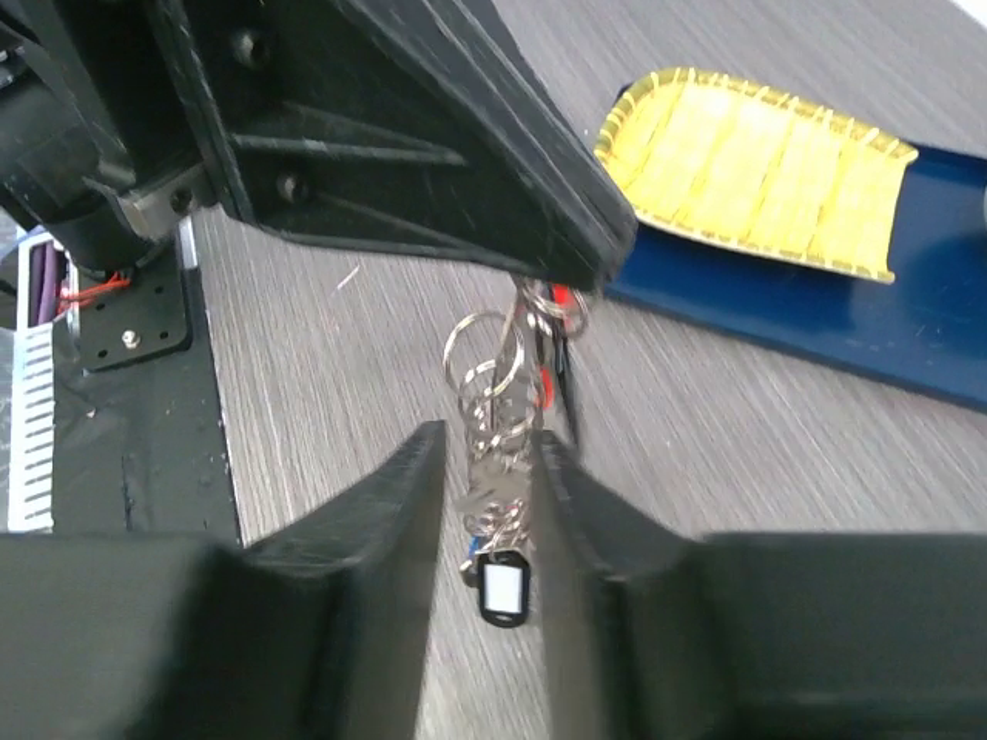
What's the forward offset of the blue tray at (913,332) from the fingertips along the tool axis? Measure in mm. around 185 mm
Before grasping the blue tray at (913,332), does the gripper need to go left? no
